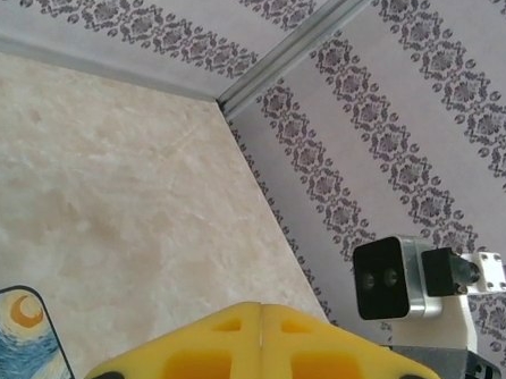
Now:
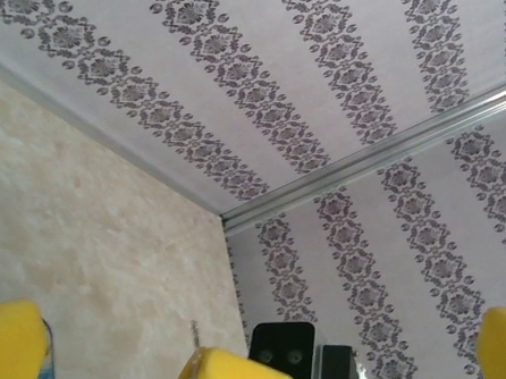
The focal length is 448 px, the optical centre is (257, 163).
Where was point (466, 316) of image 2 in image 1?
[498, 134]
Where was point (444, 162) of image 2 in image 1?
out of view
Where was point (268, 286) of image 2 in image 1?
[285, 158]
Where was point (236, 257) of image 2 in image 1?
[245, 137]
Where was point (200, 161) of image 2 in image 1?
[173, 49]
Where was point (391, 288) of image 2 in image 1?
[413, 127]
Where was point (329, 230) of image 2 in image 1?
[334, 84]
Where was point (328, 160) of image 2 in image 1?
[314, 6]
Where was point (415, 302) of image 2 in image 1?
[441, 134]
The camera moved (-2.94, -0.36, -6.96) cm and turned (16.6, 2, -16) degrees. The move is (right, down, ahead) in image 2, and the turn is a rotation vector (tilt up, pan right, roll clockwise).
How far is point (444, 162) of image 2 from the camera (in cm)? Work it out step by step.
Match in image 1: out of view, so can't triangulate
Estimated depth ≈ 80.1 cm
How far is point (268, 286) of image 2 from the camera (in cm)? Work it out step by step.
Match in image 1: (285, 158)
Lens distortion: small
Without the rotation = (285, 158) rotated by (-16.6, -2, 16) degrees = (252, 295)
Disparity in x = 252 - 268 = -16 px
Pixels from centre = 252 - 257 = -5 px
Depth = (focal length * move right - pixels from centre * move ahead) / disparity = (448 * (-2.94) - (-5) * (-6.96)) / (-16) = (-1317.12 - 34.8) / (-16) = -1351.92 / (-16) = 84.5 cm
